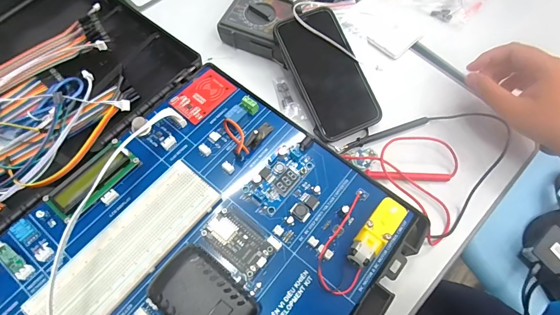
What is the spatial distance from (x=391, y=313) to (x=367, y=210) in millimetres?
99

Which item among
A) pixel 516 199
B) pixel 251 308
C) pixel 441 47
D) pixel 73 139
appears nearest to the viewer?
pixel 251 308

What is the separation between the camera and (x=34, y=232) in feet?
0.927

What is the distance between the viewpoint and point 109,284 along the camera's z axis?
26.1cm

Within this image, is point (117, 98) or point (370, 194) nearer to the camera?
point (370, 194)

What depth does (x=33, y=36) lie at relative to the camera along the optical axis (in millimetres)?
437

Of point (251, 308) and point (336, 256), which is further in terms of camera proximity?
point (336, 256)

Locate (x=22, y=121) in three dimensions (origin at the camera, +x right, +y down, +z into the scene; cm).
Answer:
(-27.2, -3.8, 34.4)

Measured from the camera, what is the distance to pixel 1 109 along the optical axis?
0.349 meters

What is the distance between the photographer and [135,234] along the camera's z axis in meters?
0.279

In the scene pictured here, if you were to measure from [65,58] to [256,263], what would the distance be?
317mm

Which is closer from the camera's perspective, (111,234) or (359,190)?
(111,234)

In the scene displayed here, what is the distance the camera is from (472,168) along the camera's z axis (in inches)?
14.16

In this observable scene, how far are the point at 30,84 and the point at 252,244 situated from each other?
31.0 cm

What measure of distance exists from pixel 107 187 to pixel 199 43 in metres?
0.224

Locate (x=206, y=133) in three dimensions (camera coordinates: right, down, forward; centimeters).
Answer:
(-7.5, -2.5, 33.5)

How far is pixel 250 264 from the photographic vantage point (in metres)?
0.267

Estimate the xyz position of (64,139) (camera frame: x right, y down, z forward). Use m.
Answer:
(-0.225, -0.018, 0.340)

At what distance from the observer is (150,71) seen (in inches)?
15.08

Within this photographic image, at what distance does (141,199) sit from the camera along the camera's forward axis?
293mm

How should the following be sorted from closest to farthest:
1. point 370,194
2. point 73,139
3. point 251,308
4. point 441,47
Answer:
point 251,308 < point 370,194 < point 73,139 < point 441,47

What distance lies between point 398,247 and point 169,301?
19.4cm

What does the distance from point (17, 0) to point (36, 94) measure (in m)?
0.161
